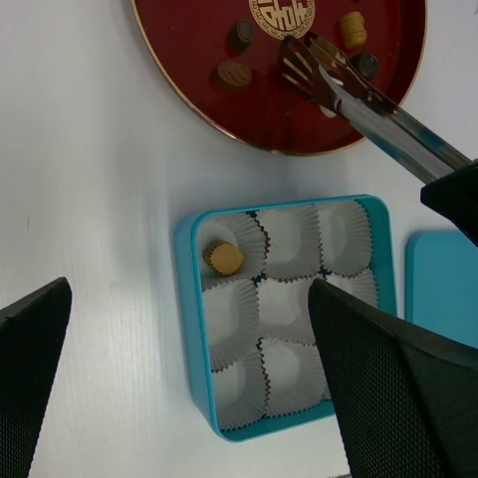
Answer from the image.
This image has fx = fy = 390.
Were the gold round emblem dragged directly toward the gripper, would it drift left or right in this view?
left
In standard image coordinates, where y grows downward, which of the gold round emblem or the lid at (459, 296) has the larger y value?
the lid
Seen from the wrist camera, if the gold round emblem were carried over to a box held by the gripper, which way would the gold round emblem move, left or right?
left
If a hook dragged the lid horizontally until it reached the nearer side edge of the picture, would it move right or left?
right
If I crop the image to keep only what lies right of the gripper, will the lid still be in the crop?
yes
